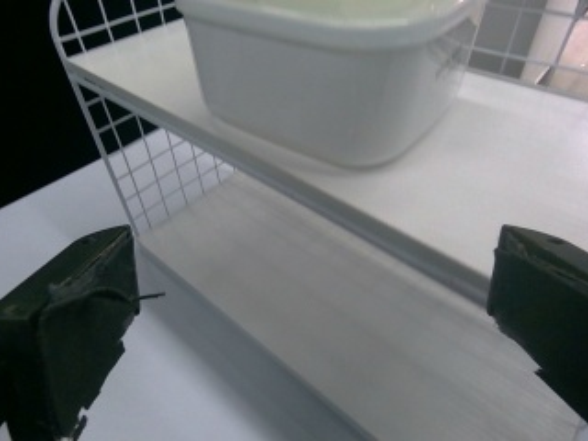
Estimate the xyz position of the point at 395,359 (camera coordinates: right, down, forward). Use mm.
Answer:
(78, 107, 311)

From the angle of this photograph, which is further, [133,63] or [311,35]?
[133,63]

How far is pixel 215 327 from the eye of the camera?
1.151 ft

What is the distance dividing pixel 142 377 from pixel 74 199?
0.271 meters

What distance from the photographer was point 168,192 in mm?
485

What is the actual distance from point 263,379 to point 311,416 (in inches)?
1.82

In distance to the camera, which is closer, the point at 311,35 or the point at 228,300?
the point at 311,35

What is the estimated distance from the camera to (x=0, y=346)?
59mm

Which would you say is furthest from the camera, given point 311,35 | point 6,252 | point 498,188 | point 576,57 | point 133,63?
point 576,57

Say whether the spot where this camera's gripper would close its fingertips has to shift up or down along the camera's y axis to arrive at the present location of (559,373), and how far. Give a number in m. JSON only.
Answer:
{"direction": "down", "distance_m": 0.023}

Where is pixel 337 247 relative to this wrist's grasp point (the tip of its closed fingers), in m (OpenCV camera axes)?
(0.038, 0.020, 0.283)

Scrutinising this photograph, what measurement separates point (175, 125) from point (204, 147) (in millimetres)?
26

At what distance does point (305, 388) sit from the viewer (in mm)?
311

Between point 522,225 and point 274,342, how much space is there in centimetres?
22.1

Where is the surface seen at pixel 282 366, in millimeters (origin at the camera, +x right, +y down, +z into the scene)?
(-10, 115, 314)

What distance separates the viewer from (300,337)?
0.327 meters

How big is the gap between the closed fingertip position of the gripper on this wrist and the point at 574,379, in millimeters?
64

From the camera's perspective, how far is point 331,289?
0.360 meters

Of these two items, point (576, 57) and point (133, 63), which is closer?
point (133, 63)

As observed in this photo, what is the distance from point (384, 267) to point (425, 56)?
254mm

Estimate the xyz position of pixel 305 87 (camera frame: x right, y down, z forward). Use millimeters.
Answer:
(4, -52, 156)

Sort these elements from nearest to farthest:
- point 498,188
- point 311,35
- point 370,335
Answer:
point 311,35 < point 498,188 < point 370,335

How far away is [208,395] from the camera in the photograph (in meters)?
0.308

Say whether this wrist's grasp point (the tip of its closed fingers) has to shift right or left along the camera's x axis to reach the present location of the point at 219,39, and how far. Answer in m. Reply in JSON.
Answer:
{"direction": "left", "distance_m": 0.036}

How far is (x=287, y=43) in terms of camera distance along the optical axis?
0.486ft

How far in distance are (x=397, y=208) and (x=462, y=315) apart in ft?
0.720

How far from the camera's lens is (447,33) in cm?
15.2
